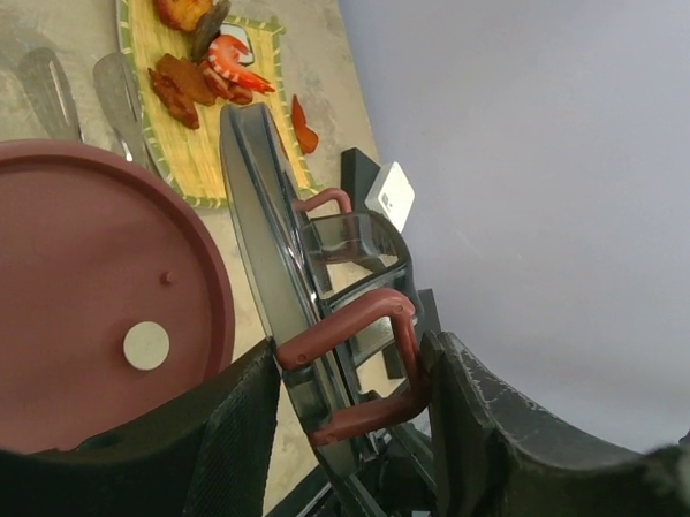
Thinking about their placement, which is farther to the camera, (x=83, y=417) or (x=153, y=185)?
(x=153, y=185)

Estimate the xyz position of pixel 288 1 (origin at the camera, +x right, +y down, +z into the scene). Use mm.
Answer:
(-75, -348, 675)

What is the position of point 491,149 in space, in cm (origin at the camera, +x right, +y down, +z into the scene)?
(23.3, -17.3, 76.6)

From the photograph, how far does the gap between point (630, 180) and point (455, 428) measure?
70.1 centimetres

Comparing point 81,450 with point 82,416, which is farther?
point 82,416

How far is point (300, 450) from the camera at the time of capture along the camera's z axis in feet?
1.74

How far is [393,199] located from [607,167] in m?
0.31

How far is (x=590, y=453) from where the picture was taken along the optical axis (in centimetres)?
6.0

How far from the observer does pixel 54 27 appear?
40.0 cm

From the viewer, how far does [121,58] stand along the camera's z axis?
0.43 metres

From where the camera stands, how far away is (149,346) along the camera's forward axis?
0.738 feet

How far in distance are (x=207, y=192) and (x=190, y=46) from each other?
14.6 cm

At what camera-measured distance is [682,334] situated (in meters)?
0.67

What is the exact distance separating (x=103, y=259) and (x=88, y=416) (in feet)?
0.21

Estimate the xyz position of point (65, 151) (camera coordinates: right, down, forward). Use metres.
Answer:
(-0.112, -0.043, 0.209)

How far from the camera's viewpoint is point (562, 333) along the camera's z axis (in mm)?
758

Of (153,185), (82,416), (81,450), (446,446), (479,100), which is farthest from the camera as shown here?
(479,100)

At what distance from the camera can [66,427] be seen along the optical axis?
20.0 centimetres

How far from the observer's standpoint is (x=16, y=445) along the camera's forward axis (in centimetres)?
18.7

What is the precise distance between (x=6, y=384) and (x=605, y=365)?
766 mm

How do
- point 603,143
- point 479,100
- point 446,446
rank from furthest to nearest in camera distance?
point 479,100 → point 603,143 → point 446,446

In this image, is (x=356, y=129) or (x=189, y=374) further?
(x=356, y=129)

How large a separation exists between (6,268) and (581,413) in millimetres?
804
